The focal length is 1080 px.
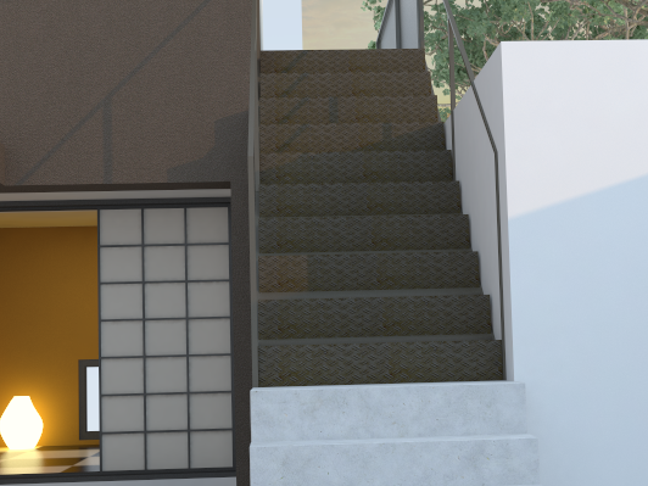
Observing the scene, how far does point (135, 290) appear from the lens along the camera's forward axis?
7550 millimetres

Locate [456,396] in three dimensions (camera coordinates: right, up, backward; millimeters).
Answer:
(555, -644, -4490)

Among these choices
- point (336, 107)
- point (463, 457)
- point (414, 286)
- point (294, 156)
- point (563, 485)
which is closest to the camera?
point (463, 457)

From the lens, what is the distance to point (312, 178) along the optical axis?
6.16 metres

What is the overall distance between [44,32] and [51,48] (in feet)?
0.37

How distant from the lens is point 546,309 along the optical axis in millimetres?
4703

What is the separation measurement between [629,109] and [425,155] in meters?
1.60

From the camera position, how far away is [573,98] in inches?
189

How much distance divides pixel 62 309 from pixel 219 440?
3.32m

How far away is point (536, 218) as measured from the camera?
4743 mm

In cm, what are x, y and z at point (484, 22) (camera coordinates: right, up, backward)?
(180, 248, -1214)

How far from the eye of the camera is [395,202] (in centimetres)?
592

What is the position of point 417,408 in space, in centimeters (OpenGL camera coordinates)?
(39, -69, -448)

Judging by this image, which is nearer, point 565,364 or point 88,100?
point 565,364

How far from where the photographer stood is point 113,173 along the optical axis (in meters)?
6.85

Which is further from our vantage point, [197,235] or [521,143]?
[197,235]

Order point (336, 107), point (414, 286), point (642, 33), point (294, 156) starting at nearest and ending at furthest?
1. point (414, 286)
2. point (294, 156)
3. point (336, 107)
4. point (642, 33)

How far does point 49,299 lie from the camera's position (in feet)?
33.5

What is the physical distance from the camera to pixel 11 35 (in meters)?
6.91

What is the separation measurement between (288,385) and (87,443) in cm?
579

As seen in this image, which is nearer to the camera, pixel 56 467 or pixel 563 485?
pixel 563 485

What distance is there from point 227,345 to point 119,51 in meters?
2.13

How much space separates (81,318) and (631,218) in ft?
21.7
